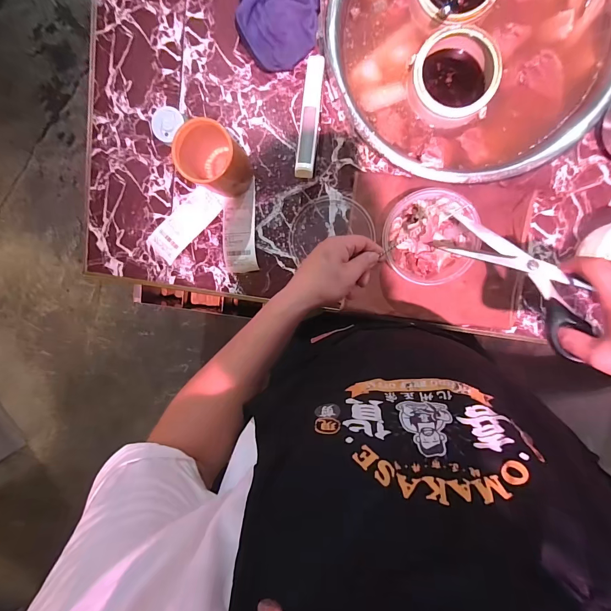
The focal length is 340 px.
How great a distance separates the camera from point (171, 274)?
0.594 m

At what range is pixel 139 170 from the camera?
57.2 centimetres

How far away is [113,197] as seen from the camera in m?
0.583

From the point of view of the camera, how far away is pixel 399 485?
0.724ft

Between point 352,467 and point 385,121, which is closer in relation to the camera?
point 352,467

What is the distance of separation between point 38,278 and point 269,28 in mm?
1492

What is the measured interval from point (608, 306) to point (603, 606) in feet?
0.842

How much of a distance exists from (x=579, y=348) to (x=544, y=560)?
232 mm

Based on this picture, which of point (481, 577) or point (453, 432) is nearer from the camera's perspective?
point (481, 577)

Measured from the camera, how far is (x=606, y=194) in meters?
0.512

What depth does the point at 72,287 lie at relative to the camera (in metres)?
1.486

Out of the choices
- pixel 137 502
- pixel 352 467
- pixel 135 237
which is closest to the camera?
pixel 352 467

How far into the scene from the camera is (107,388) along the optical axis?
1.620 meters

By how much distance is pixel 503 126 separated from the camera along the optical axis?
0.531m

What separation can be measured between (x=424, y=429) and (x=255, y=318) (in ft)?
0.743

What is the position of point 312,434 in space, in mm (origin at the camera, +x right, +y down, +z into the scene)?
(5, 96, 250)

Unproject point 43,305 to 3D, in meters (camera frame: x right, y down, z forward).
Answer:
(-1.143, -0.001, 1.468)

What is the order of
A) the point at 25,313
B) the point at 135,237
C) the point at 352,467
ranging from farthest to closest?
the point at 25,313
the point at 135,237
the point at 352,467

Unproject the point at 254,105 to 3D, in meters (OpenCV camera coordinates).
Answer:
(-0.082, -0.321, 0.542)

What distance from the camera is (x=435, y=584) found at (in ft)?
0.562

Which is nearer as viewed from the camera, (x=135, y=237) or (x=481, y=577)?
(x=481, y=577)

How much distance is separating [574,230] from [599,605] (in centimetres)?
52.6

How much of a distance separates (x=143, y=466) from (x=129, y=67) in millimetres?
609
